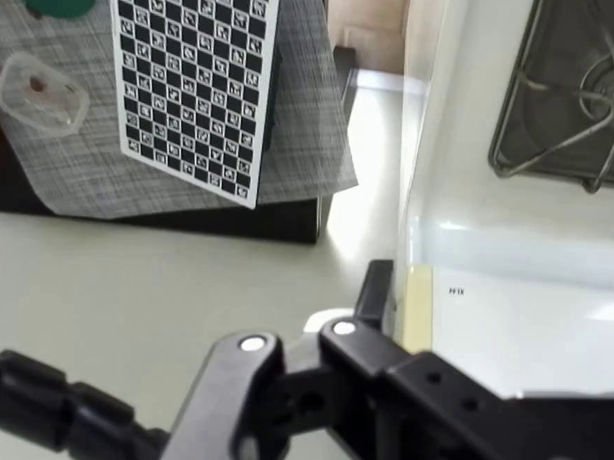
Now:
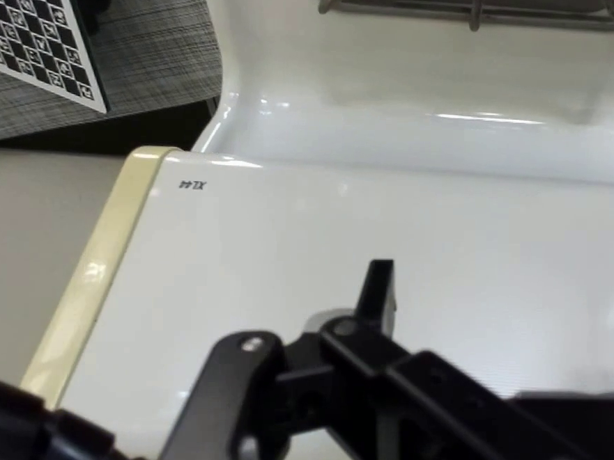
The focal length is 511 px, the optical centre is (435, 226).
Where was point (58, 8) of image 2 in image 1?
[249, 134]
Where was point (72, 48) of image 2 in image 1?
[247, 161]
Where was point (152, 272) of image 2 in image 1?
[455, 350]
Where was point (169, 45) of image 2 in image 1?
[303, 158]
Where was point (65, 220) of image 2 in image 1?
[175, 290]
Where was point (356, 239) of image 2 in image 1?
[563, 331]
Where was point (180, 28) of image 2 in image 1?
[317, 147]
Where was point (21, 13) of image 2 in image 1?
[208, 133]
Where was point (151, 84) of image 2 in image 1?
[276, 184]
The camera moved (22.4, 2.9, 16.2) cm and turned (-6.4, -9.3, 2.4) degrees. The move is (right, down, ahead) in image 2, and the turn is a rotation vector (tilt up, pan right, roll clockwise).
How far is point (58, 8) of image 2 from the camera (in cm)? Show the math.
Same point in image 1: (249, 134)
Lens distortion: small
Without the rotation = (249, 134) rotated by (6.4, 9.3, -2.4) degrees = (330, 85)
Disparity in x = 330 - 58 = 272 px
Pixels from centre = 330 - 435 = -105 px
Depth = (focal length · move right - pixels from centre · move ahead) / disparity = (511 · 22.4 - (-105) · 16.2) / 272 = (11446.4 - (-1701)) / 272 = 13147.4 / 272 = 48.3 cm
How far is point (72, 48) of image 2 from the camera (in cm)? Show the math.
Same point in image 1: (247, 161)
Lens distortion: small
Without the rotation = (247, 161) rotated by (6.4, 9.3, -2.4) degrees = (330, 112)
Disparity in x = 330 - 72 = 258 px
Pixels from centre = 330 - 435 = -105 px
Depth = (focal length · move right - pixels from centre · move ahead) / disparity = (511 · 22.4 - (-105) · 16.2) / 258 = (11446.4 - (-1701)) / 258 = 13147.4 / 258 = 51.0 cm
